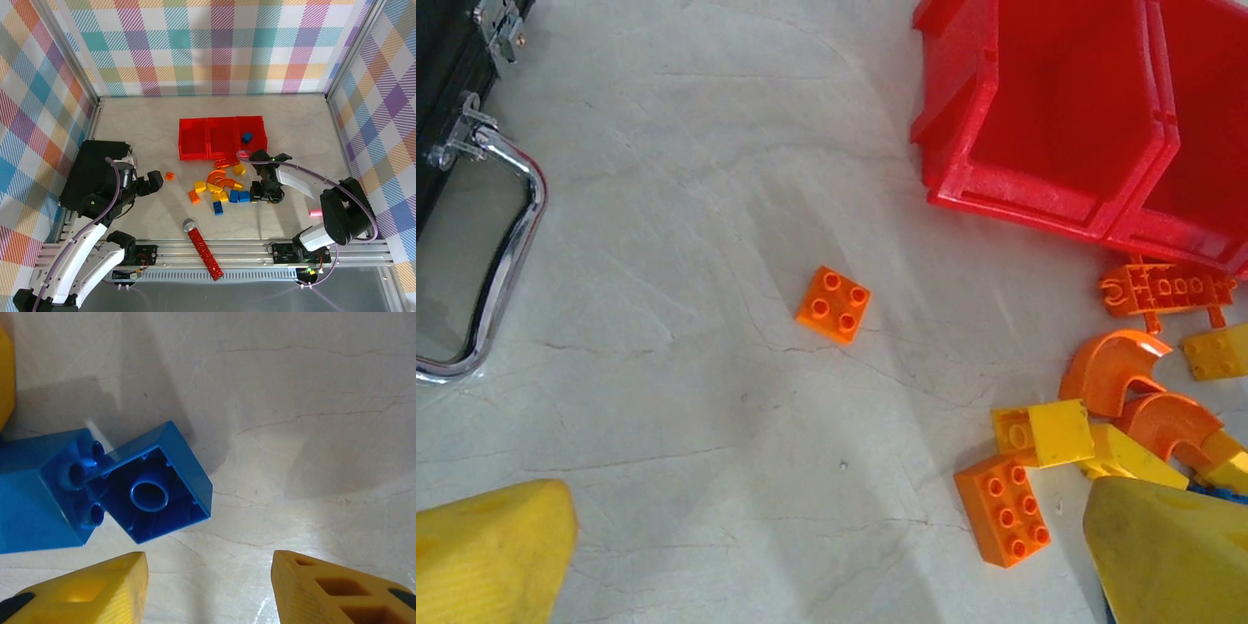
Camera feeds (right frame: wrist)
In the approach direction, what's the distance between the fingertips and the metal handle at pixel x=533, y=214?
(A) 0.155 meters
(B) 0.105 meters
(A) 0.155 meters
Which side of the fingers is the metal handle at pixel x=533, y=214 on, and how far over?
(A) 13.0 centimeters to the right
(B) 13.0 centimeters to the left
(B) 13.0 centimeters to the left
